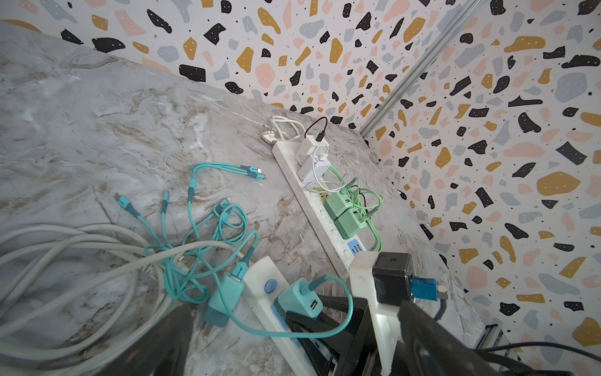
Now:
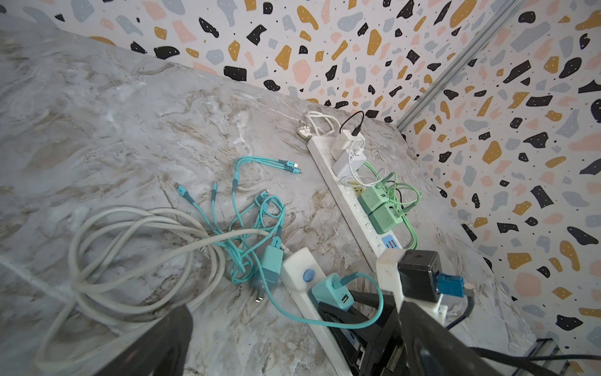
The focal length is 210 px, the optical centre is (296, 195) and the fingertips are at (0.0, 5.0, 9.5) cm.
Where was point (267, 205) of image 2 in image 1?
[227, 214]
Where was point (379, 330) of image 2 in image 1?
[351, 338]
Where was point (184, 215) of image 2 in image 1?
[125, 232]
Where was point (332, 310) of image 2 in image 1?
[300, 320]
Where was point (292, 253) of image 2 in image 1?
[253, 263]
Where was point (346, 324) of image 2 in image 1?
[315, 333]
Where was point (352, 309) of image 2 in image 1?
[322, 315]
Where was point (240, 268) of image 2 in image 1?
[196, 287]
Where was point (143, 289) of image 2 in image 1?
[67, 324]
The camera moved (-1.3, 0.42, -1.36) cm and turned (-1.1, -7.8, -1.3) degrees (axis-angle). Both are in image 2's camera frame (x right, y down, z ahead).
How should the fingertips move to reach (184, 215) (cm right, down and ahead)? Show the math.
In image 1: (125, 232)
Lens distortion: small
Corrected for the turn = (125, 232) rotated by (1.1, 7.8, 1.3) degrees = (168, 221)
Shift in x = 168 - 184 = -16 px
Pixels from centre = 168 - 296 = -128 px
Depth = (focal length × move right - pixels from centre × move ahead) / shift = (210 × (-1.3) - (-128) × (-1.36)) / (-16) = (-273 - 174.08) / (-16) = -447.08 / (-16) = 27.9 cm
Right of the camera ≈ -14.9 cm
Down from the camera ≈ 2.5 cm
From the fingertips = (right, down, depth) - fingertips = (-14.9, 2.5, 27.9) - (0.0, 5.0, 9.5) = (-14.9, -2.5, 18.4) cm
Would the fingertips close on that exact spot? no
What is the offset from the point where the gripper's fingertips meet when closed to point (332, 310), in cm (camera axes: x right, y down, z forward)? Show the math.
In image 1: (300, 320)
Lens distortion: small, but non-square pixels can throw off triangulation
Estimated depth ≈ 24.6 cm
Right of the camera ≈ 4.1 cm
Down from the camera ≈ 12.6 cm
From the fingertips = (right, down, depth) - fingertips = (4.1, 12.6, 24.6) - (0.0, 5.0, 9.5) = (4.1, 7.6, 15.1) cm
Would the fingertips close on that exact spot? no
